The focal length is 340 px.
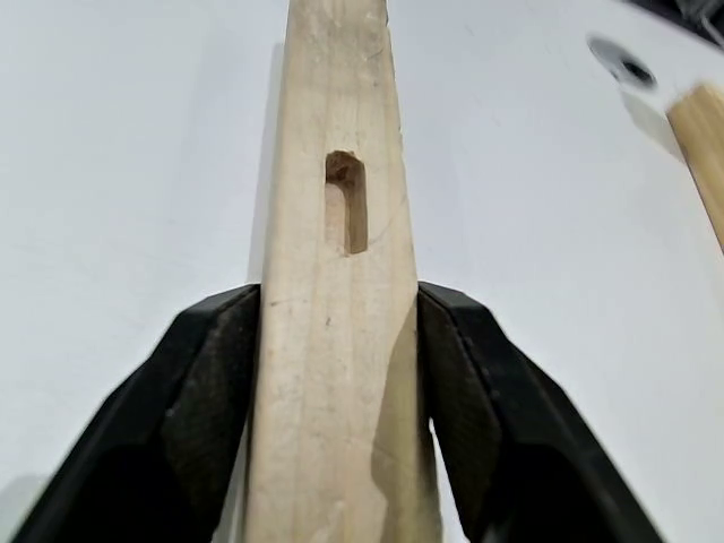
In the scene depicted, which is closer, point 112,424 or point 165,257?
point 112,424

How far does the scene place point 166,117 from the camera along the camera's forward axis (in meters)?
0.128

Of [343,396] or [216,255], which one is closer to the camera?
[343,396]

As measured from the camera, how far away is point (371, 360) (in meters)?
0.079

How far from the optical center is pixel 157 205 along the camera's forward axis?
11.1 centimetres

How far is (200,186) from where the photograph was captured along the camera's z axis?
0.118m

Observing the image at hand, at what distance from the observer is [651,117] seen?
237mm

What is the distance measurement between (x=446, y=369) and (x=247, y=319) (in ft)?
0.151

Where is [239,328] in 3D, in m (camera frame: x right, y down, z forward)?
(-0.026, 0.010, 0.076)

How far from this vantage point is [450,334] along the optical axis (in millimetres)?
68

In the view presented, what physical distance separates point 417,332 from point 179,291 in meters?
0.069

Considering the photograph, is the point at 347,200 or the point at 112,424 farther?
the point at 347,200

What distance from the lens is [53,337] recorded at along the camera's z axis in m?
0.087

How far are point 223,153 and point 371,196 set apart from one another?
0.065m

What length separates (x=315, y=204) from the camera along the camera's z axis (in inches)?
3.70

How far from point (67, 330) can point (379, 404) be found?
8.2 centimetres

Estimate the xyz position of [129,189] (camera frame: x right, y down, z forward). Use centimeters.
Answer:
(-7.3, -3.0, 11.1)
